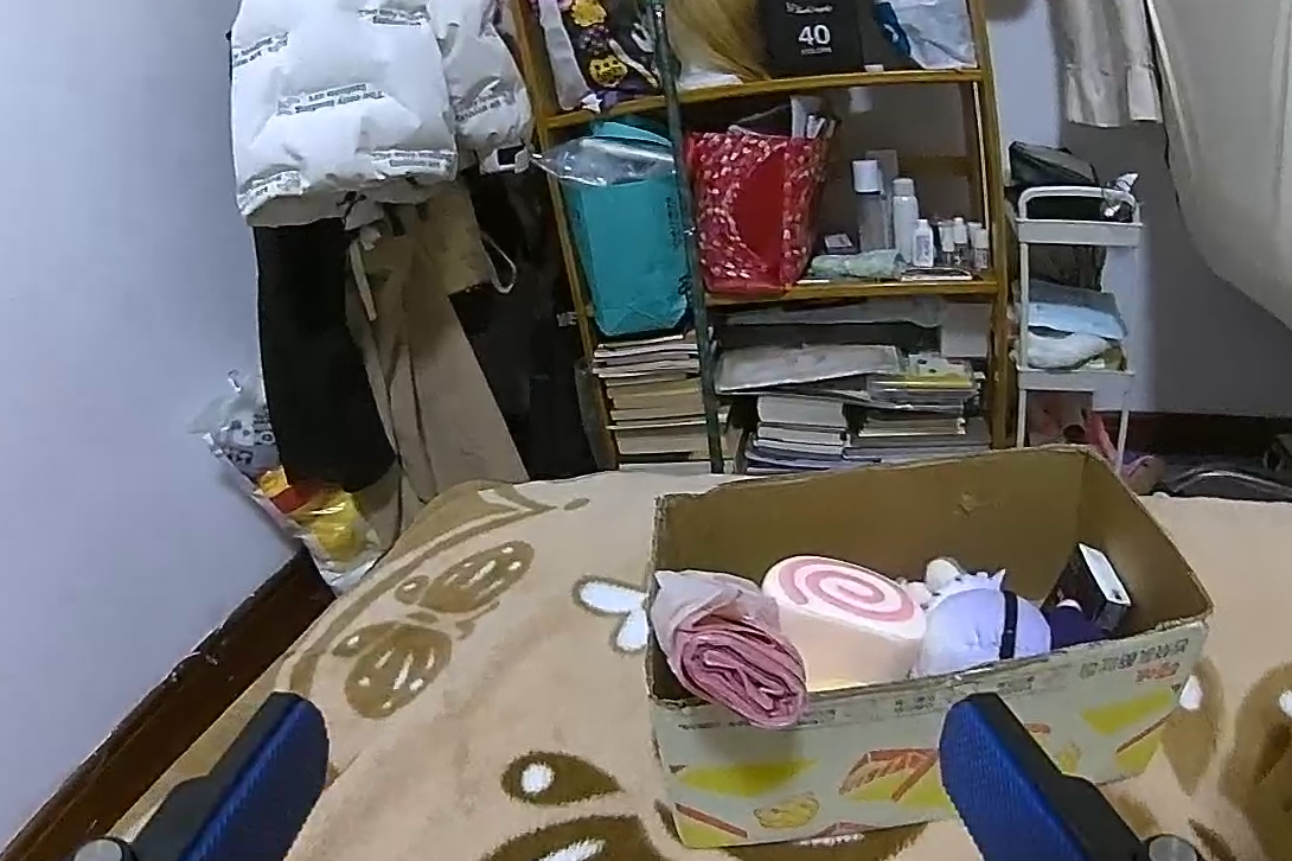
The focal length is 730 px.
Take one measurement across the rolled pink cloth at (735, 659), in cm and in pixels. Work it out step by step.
Physical span: about 6.2 cm
Opposite edges: (686, 570), (773, 729)
Span in the image = sqrt((773 - 686)^2 + (729 - 570)^2) = 181 px
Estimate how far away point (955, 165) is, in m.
1.09
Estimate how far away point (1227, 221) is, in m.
0.70
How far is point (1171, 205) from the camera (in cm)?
99.8
